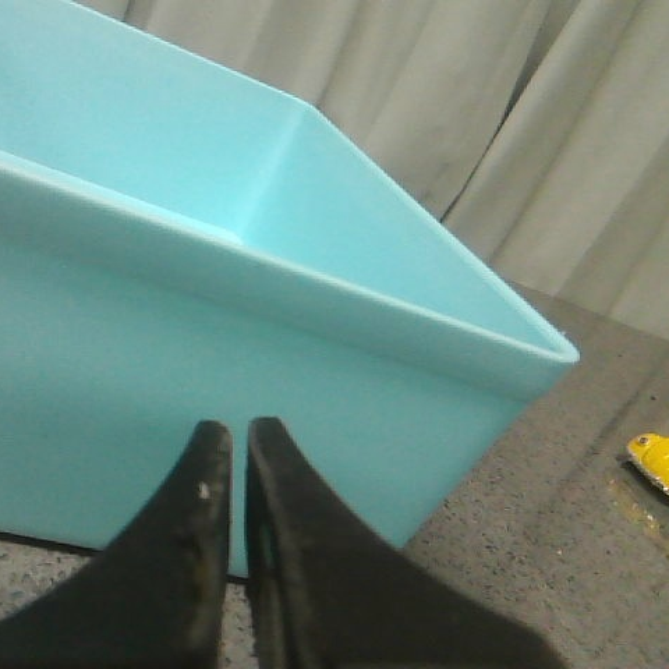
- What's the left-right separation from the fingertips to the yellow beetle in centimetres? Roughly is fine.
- 25 centimetres to the right
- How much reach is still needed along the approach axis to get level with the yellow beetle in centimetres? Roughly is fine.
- Approximately 24 centimetres
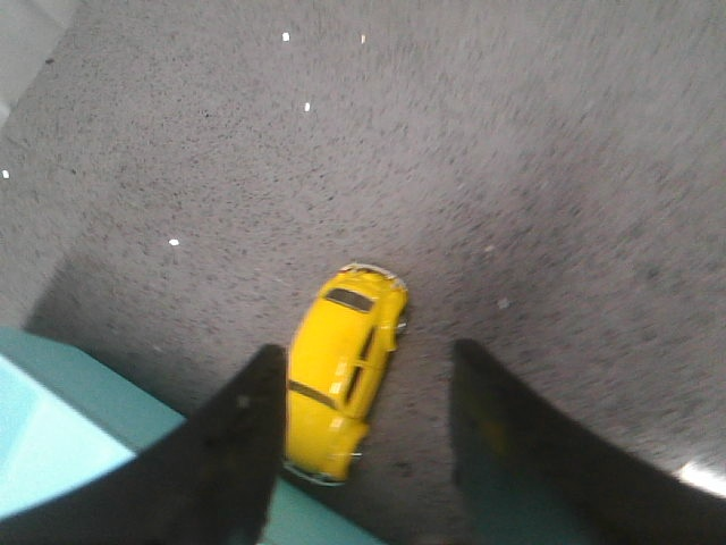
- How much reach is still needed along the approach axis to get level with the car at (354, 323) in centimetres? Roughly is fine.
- Approximately 15 centimetres
